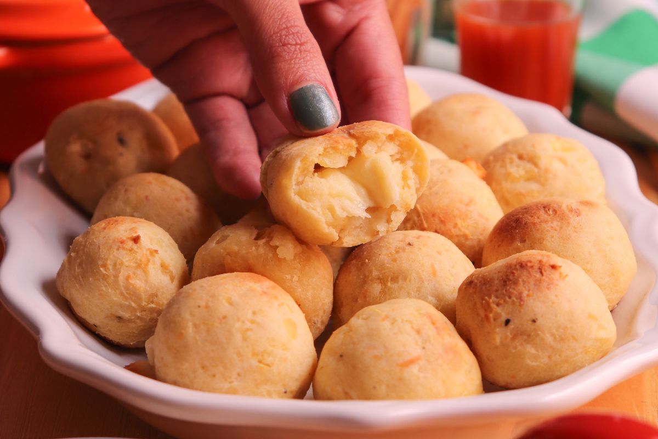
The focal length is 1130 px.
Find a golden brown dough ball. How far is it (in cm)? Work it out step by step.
Pixel: (234, 339)
Endpoints: (155, 328), (315, 349)
Apparent span = √((315 - 155)² + (349 - 328)²) = 161 px
Physical span ≈ 4.4 cm
Distance = focal length × physical span / apparent span = 1130 × 4.4 / 161 = 30.9 cm
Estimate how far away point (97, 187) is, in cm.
41.7
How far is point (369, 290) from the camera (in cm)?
34.2
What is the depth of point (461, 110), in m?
0.439
